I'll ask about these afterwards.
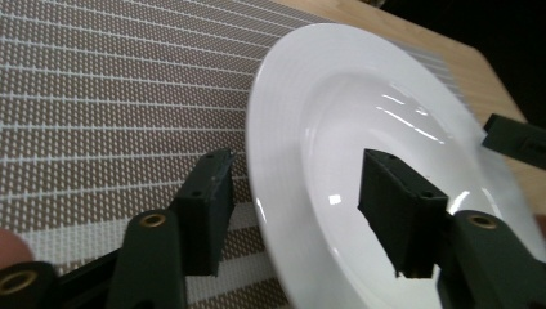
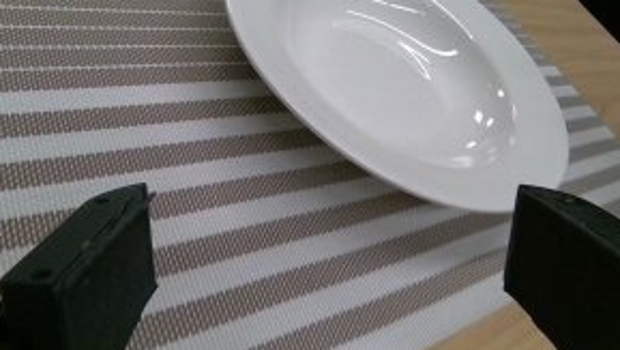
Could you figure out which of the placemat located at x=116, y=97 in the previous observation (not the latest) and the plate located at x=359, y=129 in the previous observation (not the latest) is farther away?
That's the plate.
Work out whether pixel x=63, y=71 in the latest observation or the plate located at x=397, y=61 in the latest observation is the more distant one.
The plate located at x=397, y=61 in the latest observation is the more distant one.
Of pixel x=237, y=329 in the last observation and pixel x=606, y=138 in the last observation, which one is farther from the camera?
Pixel x=606, y=138 in the last observation is deeper.
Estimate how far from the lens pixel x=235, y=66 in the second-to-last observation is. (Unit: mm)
163 mm.
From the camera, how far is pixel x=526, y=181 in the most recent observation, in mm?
Close to 238 mm.
